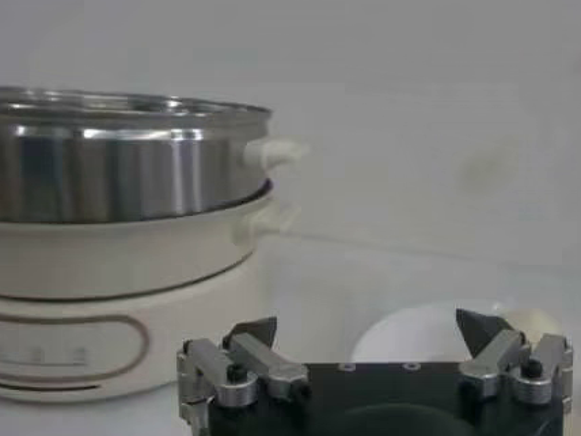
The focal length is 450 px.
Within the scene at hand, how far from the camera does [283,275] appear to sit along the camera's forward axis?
0.60 m

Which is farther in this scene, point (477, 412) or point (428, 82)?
point (428, 82)

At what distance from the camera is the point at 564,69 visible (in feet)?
1.92

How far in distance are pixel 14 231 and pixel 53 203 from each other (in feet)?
0.10

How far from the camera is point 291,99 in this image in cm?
69.2

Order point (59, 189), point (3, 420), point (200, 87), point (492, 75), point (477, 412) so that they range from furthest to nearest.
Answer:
point (200, 87) > point (492, 75) > point (3, 420) > point (59, 189) > point (477, 412)

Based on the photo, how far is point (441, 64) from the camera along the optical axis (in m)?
0.62

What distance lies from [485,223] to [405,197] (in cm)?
12.9

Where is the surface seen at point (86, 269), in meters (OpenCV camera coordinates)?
(-0.131, 0.033, 0.308)

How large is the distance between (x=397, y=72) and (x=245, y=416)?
59.8cm

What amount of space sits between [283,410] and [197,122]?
0.22m

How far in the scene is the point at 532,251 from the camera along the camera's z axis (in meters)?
0.65

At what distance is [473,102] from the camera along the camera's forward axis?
62.6 cm

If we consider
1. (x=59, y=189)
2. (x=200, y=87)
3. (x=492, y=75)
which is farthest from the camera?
(x=200, y=87)

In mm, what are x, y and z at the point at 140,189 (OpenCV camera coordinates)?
(-94, -18, 298)

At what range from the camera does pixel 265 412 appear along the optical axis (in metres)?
0.14

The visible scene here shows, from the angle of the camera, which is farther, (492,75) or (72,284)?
(492,75)

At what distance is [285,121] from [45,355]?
47.8 centimetres

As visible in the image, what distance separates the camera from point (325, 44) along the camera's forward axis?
2.159ft

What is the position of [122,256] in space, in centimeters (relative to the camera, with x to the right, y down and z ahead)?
(-10.9, 2.5, 31.0)

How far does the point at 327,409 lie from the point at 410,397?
2.8 centimetres

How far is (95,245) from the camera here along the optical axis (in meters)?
0.30

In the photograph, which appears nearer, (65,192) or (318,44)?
(65,192)
